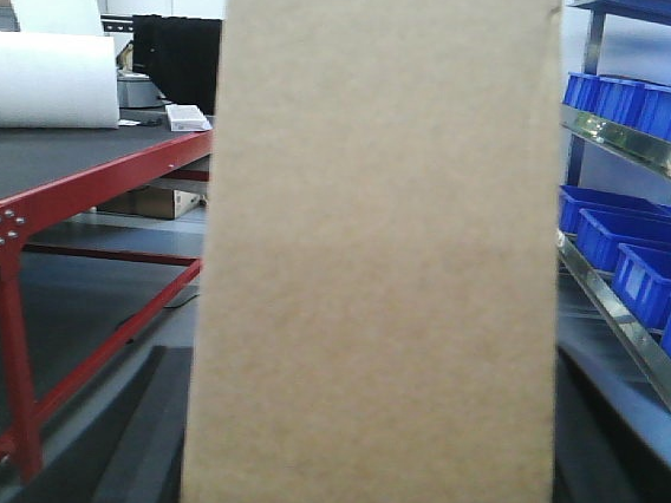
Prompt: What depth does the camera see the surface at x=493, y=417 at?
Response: 84 mm or so.

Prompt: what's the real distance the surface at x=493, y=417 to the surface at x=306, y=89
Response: Roughly 54 mm.

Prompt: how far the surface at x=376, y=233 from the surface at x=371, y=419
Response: Just about 28 mm.

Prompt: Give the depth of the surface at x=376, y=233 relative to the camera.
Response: Depth: 87 mm.

